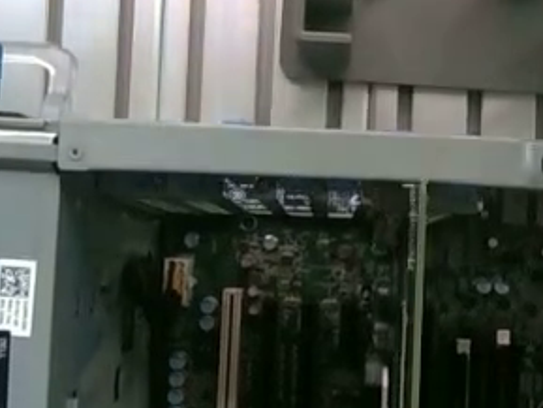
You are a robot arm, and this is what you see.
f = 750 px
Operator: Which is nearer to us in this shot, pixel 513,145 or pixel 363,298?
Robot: Pixel 513,145.
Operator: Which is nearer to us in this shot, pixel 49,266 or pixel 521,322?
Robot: Pixel 49,266.
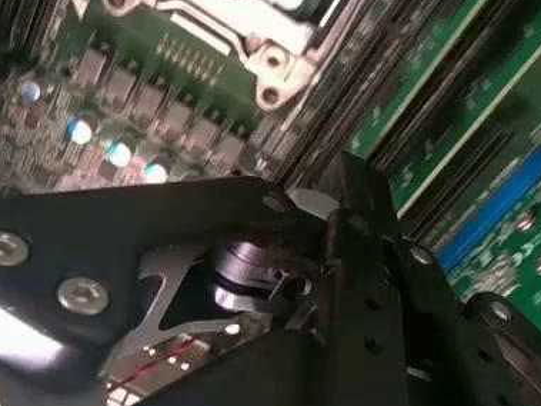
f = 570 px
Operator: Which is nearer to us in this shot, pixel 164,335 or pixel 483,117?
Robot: Pixel 164,335.
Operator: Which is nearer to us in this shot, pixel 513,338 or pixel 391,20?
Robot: Pixel 513,338.
